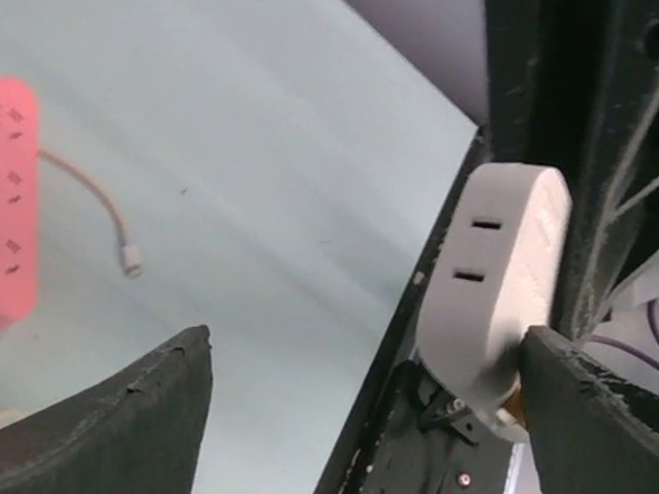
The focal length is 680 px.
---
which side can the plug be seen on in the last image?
right
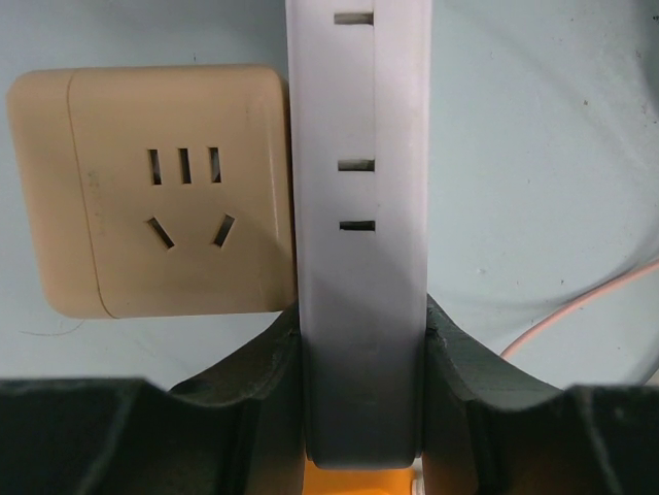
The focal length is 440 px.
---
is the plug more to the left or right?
left
